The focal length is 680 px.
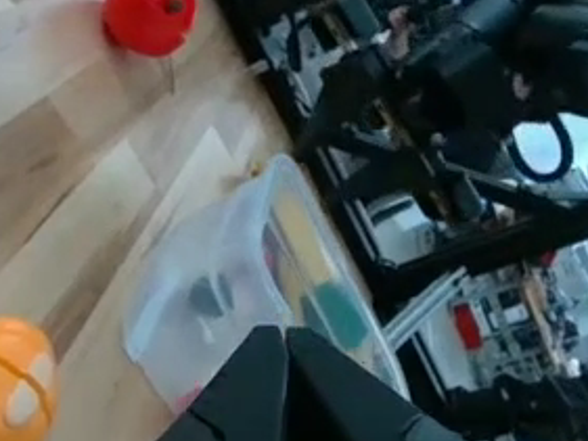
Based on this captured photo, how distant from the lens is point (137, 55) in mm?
446

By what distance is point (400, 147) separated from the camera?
0.48 meters

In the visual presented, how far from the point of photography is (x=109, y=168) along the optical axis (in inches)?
14.12

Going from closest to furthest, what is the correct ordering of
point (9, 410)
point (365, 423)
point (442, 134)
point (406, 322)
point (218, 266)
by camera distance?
point (365, 423) → point (9, 410) → point (218, 266) → point (442, 134) → point (406, 322)

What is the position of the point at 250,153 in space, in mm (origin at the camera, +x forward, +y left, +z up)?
(595, 40, 58)

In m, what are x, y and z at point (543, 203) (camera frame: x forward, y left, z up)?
(0.746, -0.262, 0.017)

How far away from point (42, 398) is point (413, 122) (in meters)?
0.33

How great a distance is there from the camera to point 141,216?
371mm

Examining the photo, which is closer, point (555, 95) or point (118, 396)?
point (118, 396)

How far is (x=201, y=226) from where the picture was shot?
12.82 inches

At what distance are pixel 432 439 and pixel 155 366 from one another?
26.2cm

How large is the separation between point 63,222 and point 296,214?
13.0 cm

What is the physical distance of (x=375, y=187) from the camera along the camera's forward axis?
512 millimetres

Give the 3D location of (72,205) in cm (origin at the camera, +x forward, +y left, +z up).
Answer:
(31.3, 10.5, 0.7)

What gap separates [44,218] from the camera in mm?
290

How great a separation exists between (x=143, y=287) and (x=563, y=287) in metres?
4.74

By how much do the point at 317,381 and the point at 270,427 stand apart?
1.5 cm

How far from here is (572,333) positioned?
4.54 metres

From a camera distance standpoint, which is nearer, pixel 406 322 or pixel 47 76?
pixel 47 76

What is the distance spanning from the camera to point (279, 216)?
0.38 m

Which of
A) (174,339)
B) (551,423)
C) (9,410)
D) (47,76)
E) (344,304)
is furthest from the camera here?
(551,423)

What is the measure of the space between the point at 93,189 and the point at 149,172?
0.230 feet

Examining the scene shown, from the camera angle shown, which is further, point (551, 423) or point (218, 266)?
point (551, 423)
